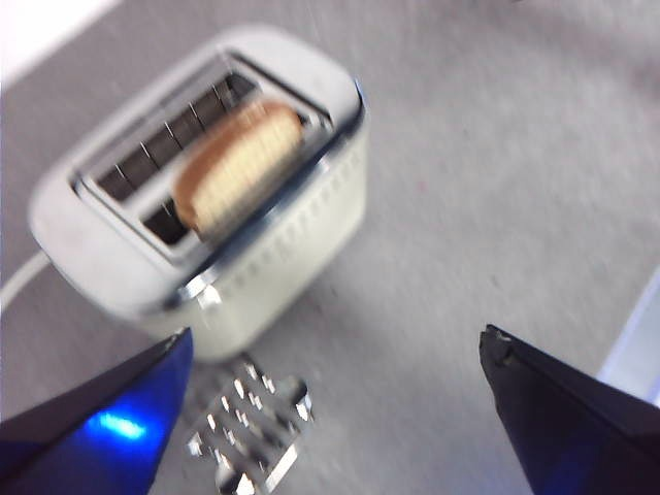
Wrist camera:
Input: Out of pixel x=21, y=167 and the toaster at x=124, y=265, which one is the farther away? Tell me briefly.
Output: Pixel x=21, y=167, I'd say.
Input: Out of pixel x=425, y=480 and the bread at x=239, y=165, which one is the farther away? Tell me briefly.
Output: Pixel x=425, y=480, I'd say.
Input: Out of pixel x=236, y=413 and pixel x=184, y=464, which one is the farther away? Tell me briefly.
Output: Pixel x=236, y=413, I'd say.
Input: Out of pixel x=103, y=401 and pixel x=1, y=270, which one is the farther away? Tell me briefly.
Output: Pixel x=1, y=270, I'd say.
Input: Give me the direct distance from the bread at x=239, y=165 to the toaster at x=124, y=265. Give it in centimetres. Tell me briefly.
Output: roughly 10.3 centimeters
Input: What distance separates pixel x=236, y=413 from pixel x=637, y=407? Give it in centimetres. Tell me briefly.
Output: Estimated: 7.5 centimeters.
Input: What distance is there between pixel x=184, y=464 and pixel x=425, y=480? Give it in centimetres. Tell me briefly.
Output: Roughly 39.0 centimeters in a straight line.
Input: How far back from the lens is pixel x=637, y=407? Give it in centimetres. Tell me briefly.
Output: The depth is 7.1 centimeters.
